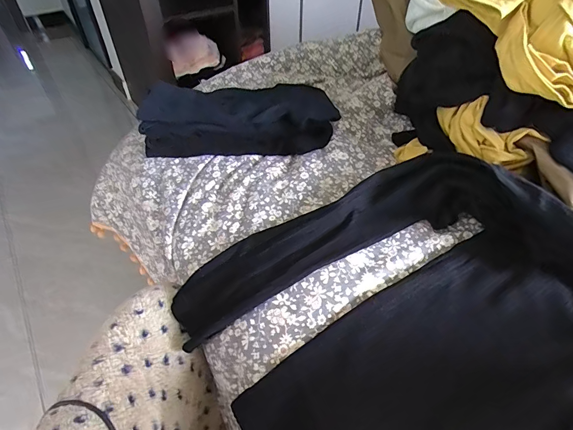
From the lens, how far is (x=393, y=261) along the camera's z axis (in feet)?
1.269

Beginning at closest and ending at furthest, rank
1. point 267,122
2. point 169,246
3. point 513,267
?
point 513,267 < point 169,246 < point 267,122

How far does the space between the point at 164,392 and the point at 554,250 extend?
0.429m

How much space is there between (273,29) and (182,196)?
119.6 centimetres

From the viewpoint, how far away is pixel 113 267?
3.541 feet

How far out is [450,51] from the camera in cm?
42.2

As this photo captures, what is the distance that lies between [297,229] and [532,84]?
284 mm

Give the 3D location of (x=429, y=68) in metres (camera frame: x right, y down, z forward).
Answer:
(0.190, -0.195, 0.470)

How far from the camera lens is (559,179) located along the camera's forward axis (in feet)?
1.202

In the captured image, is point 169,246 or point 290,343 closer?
point 290,343

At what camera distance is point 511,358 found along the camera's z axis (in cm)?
31.6

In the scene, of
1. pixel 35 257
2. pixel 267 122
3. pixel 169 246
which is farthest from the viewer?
pixel 35 257

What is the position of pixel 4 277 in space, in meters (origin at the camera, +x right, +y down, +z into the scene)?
(-0.866, 0.193, 1.085)

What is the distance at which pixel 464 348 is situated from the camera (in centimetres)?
32.6

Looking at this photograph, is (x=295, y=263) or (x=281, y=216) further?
(x=281, y=216)

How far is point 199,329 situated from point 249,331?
59mm

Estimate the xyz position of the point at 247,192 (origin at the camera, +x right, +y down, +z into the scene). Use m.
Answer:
(-0.053, -0.031, 0.484)

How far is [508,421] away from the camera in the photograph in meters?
0.281

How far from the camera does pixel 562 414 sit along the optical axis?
11.03 inches

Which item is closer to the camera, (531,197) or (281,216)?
(531,197)

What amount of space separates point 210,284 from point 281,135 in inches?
9.86

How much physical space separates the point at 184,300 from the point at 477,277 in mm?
328

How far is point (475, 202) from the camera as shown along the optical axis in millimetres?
439
